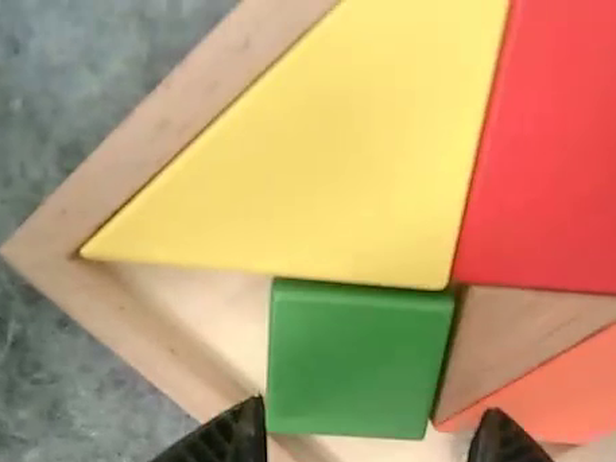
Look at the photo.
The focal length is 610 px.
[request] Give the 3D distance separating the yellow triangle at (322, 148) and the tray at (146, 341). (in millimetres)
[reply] 52 millimetres
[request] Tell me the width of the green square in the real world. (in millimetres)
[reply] 35 millimetres
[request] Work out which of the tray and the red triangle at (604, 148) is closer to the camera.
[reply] the red triangle
